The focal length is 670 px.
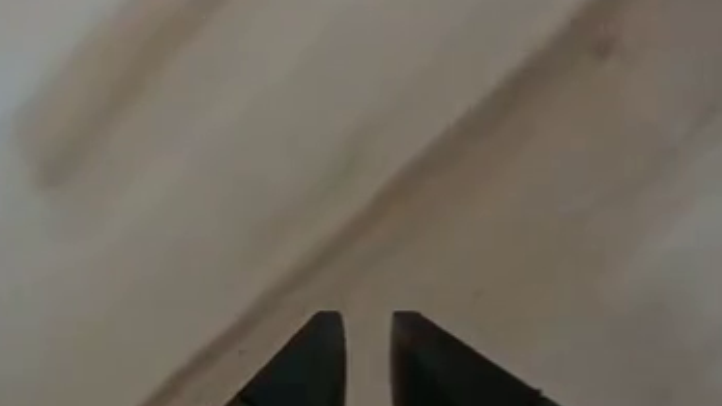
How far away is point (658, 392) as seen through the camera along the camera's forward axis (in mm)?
140

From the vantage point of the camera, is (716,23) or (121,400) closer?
(716,23)

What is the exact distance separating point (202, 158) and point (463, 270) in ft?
0.24

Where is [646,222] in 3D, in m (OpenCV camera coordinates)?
(0.059, 0.004, 0.144)

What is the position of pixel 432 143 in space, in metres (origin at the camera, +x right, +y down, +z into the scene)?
(0.016, -0.013, 0.157)

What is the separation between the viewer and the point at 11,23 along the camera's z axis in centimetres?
19.5

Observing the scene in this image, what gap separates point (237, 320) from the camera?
165 millimetres

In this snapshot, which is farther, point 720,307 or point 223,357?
point 223,357

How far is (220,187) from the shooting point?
0.17m

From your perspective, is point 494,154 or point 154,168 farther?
point 154,168

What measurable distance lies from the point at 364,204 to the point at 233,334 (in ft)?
0.15

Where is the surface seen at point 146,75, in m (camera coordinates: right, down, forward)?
(-0.058, -0.035, 0.180)

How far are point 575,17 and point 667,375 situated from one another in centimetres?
7.8

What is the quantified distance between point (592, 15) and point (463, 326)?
2.89 inches

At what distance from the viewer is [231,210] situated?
0.17 m

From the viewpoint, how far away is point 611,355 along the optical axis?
0.468 feet

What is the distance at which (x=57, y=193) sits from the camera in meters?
0.18

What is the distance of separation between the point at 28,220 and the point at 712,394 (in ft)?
0.57

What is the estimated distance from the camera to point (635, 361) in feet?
0.46

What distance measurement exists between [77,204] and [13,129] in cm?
3.3

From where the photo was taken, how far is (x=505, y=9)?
15.7 centimetres
